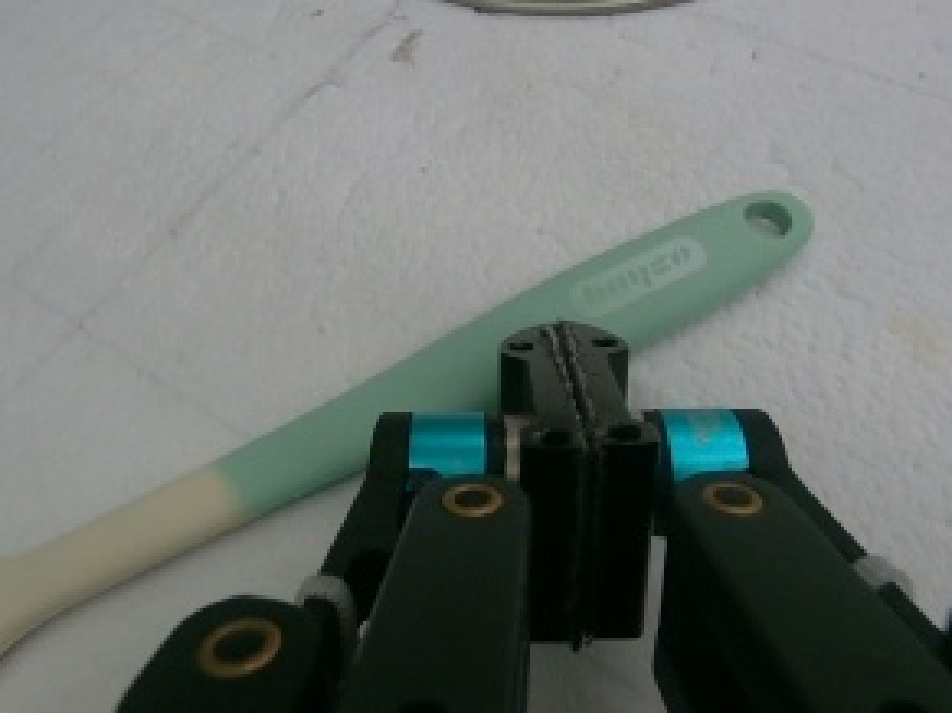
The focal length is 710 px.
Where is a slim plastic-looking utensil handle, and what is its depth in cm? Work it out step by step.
Location: (655, 282)
Edges: (40, 591), (804, 209)
Apparent size = sqrt((804 - 40)^2 + (591 - 209)^2) = 854 px
True size: about 13.3 cm
Depth = focal length * true size / apparent size = 710 * 13.3 / 854 = 11.1 cm
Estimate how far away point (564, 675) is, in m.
0.084
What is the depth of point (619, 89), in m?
0.140
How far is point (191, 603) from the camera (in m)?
0.102
